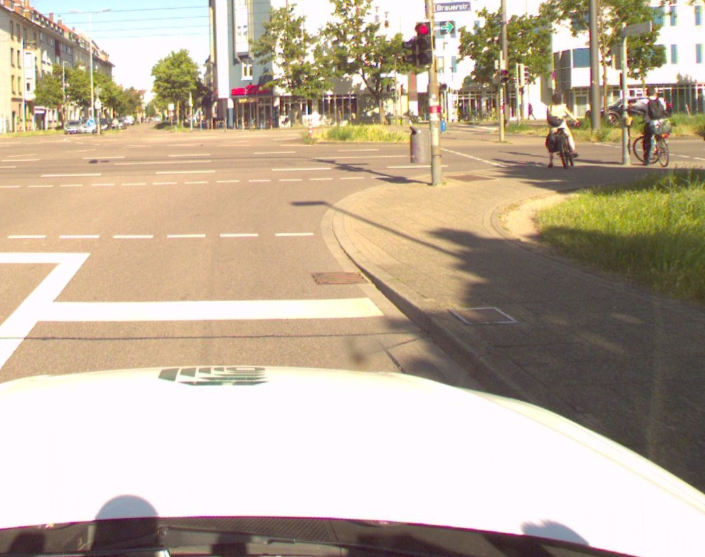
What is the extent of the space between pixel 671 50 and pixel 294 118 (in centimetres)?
2798

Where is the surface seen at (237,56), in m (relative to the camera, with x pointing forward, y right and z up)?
(57.99, -10.46, 19.96)

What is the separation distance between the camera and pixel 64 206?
34.1ft

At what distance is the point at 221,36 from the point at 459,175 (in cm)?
4982

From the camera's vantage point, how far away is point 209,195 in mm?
12022

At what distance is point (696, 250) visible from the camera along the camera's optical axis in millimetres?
6191

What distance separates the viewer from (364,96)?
6172 centimetres

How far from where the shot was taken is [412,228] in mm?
8915

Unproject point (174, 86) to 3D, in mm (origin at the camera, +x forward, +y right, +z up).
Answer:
(71424, -20442, 21344)

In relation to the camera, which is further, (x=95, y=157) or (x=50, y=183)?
(x=95, y=157)

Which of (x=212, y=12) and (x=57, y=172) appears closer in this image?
(x=57, y=172)

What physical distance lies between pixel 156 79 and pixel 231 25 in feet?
60.4

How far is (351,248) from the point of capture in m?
7.84

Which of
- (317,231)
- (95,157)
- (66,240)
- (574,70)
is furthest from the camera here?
(574,70)

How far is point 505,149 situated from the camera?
22.5 meters

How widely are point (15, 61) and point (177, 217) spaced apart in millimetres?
72289

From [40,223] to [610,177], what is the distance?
10754 millimetres

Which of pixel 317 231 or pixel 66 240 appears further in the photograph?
pixel 317 231

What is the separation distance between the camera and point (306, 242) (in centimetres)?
818

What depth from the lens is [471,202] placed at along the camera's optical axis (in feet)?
35.8

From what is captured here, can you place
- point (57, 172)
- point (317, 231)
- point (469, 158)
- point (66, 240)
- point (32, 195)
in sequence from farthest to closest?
point (469, 158)
point (57, 172)
point (32, 195)
point (317, 231)
point (66, 240)

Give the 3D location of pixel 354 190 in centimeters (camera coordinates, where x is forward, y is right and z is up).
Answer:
(1268, -2, 162)

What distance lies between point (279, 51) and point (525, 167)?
45696mm
